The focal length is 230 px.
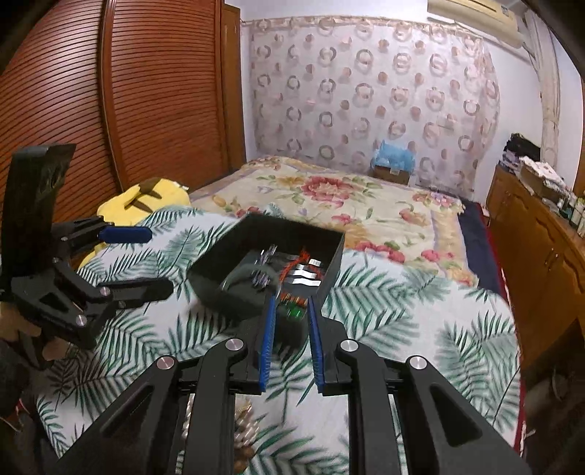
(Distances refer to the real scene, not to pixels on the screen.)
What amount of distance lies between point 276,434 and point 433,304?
0.221m

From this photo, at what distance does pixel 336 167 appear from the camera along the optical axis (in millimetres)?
2018

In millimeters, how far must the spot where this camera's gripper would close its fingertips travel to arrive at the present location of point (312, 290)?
129

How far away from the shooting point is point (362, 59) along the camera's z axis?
52.11 inches

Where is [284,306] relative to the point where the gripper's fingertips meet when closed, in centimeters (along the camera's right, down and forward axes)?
(-0.8, 2.8, 10.5)

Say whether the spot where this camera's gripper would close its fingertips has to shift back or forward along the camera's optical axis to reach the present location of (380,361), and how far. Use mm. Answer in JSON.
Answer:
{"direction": "back", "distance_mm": 61}

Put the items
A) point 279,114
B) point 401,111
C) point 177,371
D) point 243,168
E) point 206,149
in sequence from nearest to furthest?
point 177,371 → point 206,149 → point 243,168 → point 401,111 → point 279,114

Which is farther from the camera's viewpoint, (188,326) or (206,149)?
(206,149)

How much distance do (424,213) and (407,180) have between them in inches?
30.81

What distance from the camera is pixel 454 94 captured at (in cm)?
113.4

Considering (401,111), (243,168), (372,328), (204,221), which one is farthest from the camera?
(401,111)

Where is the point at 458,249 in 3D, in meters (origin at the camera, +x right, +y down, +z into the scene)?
(0.680, 0.013, 0.737)

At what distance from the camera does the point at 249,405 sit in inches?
5.94

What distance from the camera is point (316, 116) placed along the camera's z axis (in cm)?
179.9

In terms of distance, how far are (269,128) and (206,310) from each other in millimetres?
2212

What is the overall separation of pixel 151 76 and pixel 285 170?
93.8cm

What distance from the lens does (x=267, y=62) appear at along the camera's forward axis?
160.5 centimetres

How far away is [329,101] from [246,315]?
202.1 centimetres

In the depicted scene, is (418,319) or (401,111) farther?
(401,111)

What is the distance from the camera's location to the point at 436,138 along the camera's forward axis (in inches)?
56.84

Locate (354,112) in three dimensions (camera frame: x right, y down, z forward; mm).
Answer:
(544, -1158, 1652)

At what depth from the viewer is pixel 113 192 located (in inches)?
28.36

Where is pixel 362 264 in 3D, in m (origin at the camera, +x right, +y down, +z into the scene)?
(0.093, 0.023, 0.285)

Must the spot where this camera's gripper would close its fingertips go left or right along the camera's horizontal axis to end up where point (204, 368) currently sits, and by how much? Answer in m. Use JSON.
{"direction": "left", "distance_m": 0.030}

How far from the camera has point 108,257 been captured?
0.314 metres

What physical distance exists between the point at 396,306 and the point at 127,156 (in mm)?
1038

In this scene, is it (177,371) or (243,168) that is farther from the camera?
(243,168)
